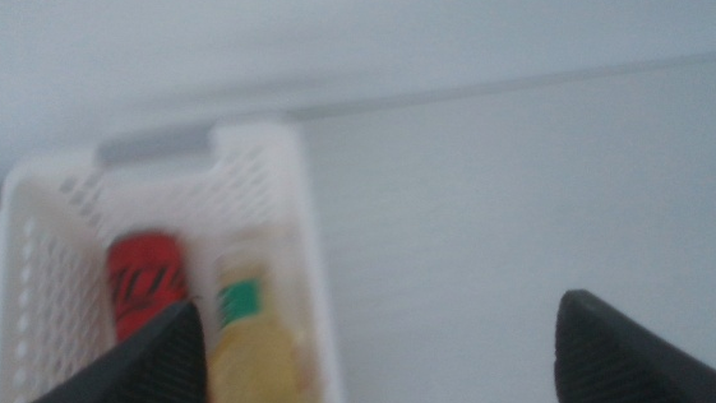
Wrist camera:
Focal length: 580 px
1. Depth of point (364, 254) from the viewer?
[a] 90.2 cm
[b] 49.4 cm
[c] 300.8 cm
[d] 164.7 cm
b
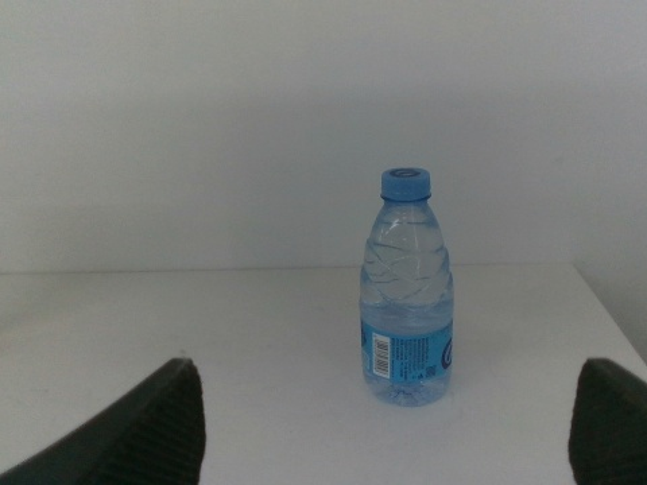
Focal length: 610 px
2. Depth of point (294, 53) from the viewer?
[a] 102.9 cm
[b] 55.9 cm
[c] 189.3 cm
b
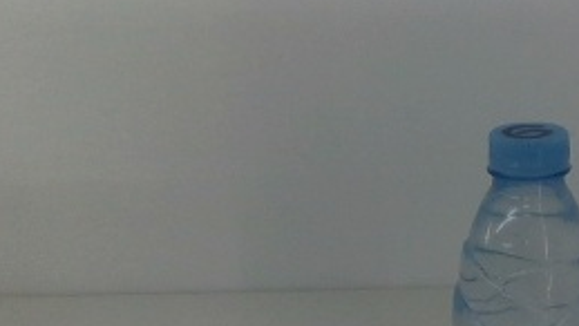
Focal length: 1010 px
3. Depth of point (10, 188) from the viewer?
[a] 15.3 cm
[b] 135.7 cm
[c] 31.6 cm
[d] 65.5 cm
d
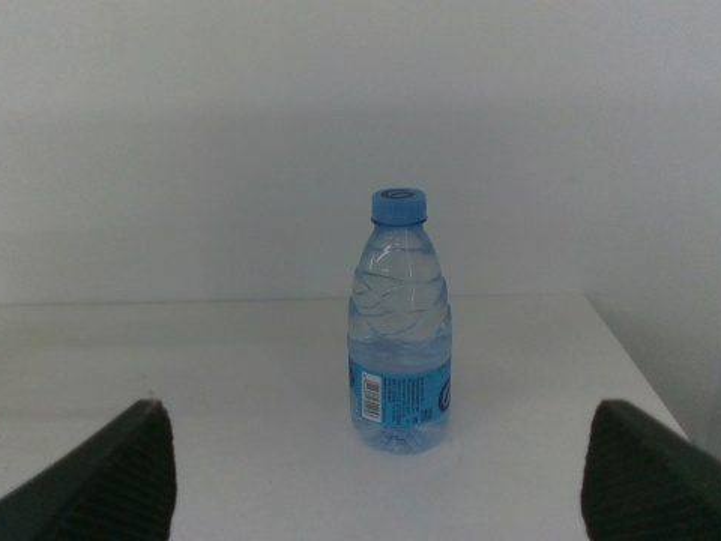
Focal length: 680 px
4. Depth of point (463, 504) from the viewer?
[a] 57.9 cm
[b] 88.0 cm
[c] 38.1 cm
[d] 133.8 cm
c
